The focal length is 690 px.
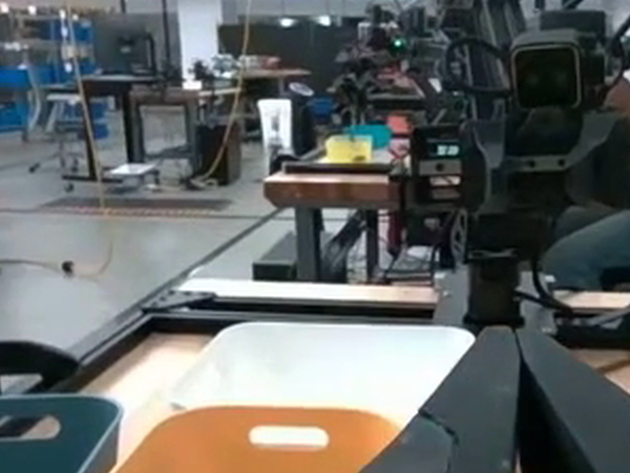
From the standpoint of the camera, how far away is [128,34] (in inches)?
215.67

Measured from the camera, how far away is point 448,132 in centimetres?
45.9

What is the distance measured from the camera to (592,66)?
0.439 meters

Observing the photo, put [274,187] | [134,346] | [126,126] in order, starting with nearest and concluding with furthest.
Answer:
[134,346] < [274,187] < [126,126]

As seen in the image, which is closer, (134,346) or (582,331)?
(582,331)

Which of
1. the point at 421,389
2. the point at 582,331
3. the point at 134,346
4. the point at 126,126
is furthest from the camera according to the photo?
the point at 126,126

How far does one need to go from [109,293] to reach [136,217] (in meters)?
1.593

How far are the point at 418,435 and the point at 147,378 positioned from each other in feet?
2.082

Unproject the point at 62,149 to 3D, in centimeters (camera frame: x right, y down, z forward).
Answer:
(-189.5, -67.0, 579.4)

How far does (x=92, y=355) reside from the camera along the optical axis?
69.8cm

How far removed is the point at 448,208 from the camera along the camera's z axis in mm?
464

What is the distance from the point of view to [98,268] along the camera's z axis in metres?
3.993

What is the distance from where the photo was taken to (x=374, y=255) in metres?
2.660

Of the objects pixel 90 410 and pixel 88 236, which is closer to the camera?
pixel 90 410

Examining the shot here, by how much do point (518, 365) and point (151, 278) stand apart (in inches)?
148.96

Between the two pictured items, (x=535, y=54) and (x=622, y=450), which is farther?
(x=535, y=54)

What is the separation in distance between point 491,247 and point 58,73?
18.544 ft

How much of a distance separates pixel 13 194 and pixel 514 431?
19.695ft

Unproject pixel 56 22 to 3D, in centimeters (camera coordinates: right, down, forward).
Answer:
(-188.8, -160.5, 562.9)

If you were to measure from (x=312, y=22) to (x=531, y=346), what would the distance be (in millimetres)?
5296

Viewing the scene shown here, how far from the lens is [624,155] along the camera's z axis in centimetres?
39.6

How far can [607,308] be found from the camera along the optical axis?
28.11 inches

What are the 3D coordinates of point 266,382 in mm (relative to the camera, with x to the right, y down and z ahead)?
(-31, 101, 490)
